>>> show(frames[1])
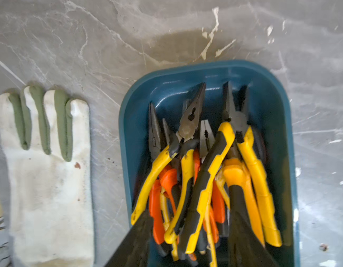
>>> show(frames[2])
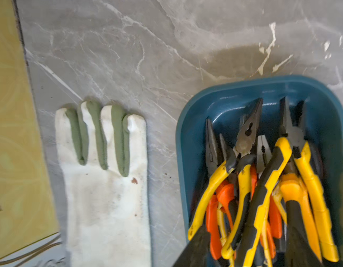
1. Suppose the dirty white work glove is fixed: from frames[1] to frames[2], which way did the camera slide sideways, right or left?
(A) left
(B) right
A
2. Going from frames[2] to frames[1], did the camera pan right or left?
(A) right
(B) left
A
